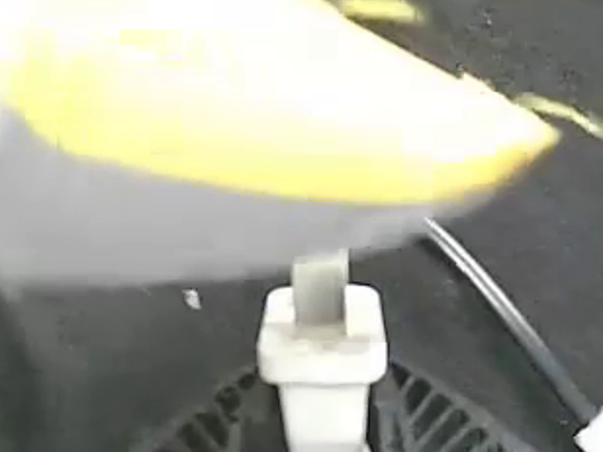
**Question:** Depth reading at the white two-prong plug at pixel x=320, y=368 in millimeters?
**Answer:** 114

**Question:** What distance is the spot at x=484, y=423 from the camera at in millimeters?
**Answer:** 111

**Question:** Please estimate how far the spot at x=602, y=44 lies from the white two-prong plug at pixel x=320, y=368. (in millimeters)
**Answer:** 139

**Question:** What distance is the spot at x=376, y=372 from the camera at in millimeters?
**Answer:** 115

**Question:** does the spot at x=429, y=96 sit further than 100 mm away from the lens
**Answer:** no

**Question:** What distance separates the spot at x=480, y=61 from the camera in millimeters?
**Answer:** 210

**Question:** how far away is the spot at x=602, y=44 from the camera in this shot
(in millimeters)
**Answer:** 215

